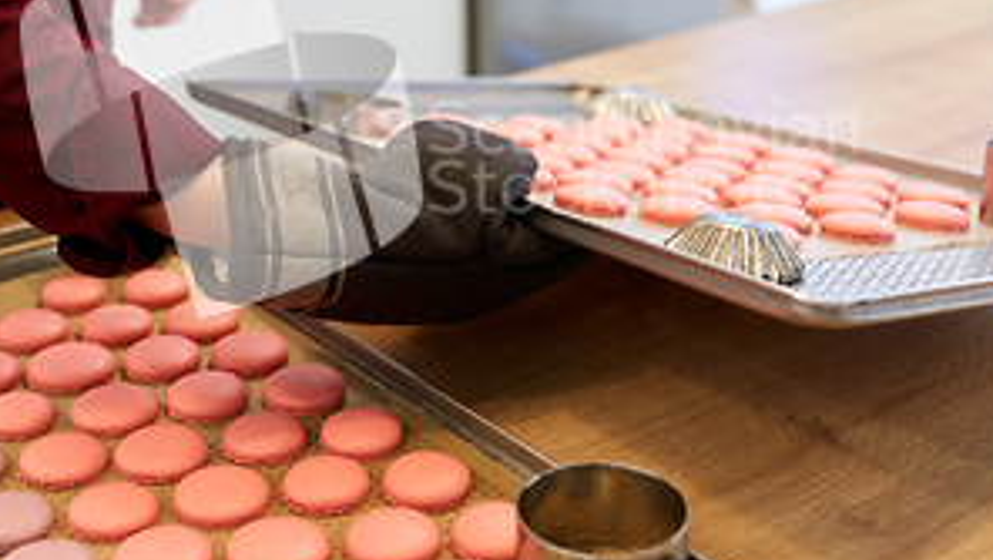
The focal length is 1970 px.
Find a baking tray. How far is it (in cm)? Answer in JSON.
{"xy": [823, 259], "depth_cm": 111.4}
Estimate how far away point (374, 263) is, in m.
1.06
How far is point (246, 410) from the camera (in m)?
1.09
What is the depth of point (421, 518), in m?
0.98
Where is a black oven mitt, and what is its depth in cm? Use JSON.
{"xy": [384, 229], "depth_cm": 105.6}
